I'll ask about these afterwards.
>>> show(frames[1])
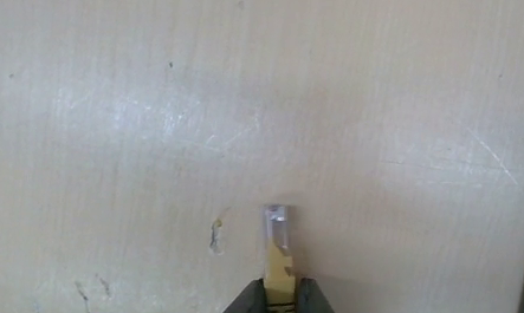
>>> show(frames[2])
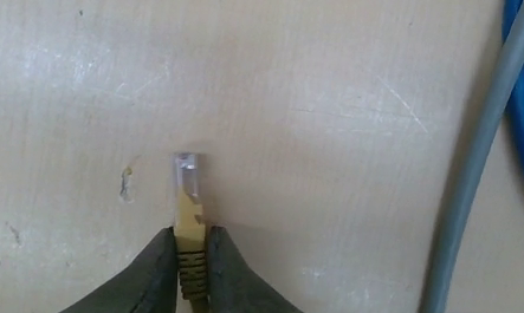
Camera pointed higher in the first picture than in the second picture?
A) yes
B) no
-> A) yes
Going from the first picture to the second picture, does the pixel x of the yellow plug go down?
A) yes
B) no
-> A) yes
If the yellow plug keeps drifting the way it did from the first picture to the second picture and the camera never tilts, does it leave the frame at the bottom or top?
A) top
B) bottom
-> A) top
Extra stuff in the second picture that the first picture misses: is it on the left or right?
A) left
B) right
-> B) right
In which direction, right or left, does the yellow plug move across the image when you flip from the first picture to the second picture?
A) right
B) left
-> B) left
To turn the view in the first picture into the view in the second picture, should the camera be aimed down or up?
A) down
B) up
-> A) down
